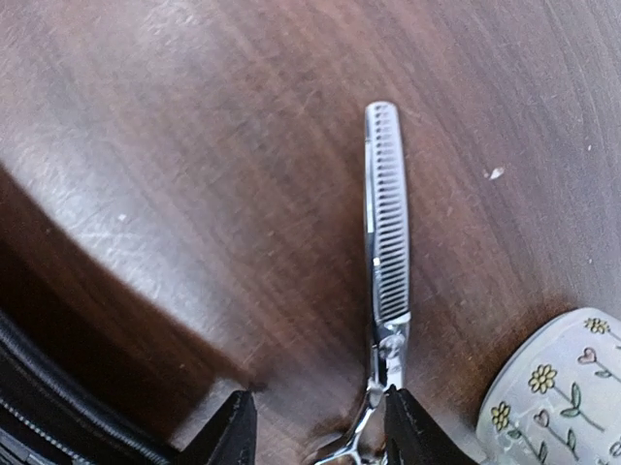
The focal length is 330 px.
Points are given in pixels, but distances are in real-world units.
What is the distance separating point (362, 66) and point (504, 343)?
11.3 centimetres

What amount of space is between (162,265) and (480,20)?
0.403ft

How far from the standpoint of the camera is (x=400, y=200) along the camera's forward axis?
3.49 inches

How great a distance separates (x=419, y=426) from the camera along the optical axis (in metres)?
0.067

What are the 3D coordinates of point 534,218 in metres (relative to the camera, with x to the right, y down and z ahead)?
(0.078, -0.004, 0.100)

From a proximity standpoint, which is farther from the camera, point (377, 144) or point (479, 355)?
point (479, 355)

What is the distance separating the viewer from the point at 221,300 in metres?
0.090

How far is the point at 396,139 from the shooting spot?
0.281 feet

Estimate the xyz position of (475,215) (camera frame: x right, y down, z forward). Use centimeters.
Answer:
(5.1, -0.5, 9.6)

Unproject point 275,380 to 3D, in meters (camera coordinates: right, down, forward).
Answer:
(-0.013, 0.049, 0.099)

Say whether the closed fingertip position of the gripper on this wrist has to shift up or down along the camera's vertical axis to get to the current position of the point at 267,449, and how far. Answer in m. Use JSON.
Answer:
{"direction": "down", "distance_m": 0.030}

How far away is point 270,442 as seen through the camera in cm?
10.6

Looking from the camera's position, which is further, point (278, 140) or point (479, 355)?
point (479, 355)

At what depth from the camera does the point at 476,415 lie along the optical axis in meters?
0.120

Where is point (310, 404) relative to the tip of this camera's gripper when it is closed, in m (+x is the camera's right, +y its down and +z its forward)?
(-0.003, 0.006, 0.012)

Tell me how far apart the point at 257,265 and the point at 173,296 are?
0.027 meters

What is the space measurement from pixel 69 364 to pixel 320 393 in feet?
0.301

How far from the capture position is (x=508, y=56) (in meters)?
0.085

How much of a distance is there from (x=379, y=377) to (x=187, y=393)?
6.5 centimetres

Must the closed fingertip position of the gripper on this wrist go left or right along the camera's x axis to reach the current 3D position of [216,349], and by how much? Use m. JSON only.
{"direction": "left", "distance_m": 0.032}

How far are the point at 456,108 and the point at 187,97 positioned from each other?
0.076 metres

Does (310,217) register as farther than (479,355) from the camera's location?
No

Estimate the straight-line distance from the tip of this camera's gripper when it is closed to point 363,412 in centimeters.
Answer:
2.5

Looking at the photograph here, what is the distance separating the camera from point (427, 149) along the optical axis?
0.290 feet

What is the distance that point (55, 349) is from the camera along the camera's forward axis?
86 mm
